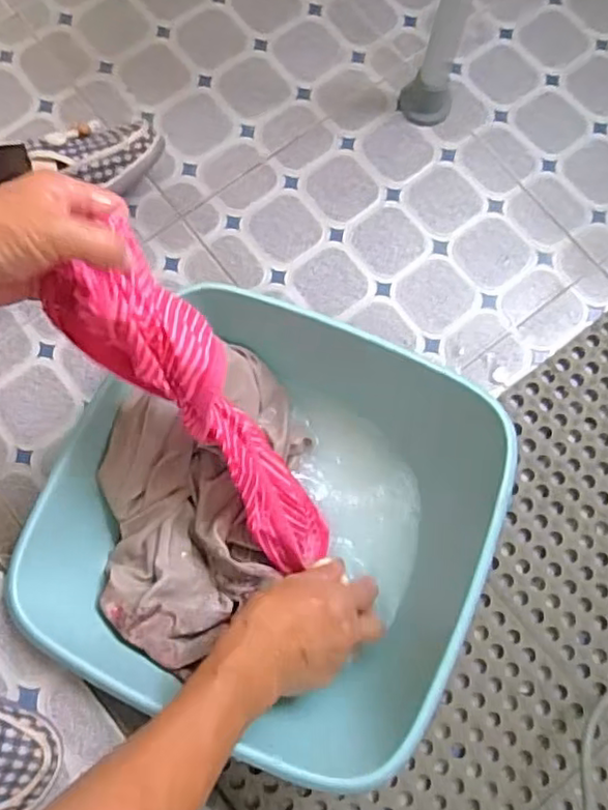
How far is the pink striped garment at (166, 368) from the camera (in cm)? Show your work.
Opposite edges: (74, 262), (322, 560)
Physical size ~ 28.6 cm
Apparent size = sqrt((322 - 74)**2 + (560 - 262)**2) = 388 px
Focal length ~ 660 px
Depth = focal length * physical size / apparent size = 660 * 28.6 / 388 = 48.6 cm
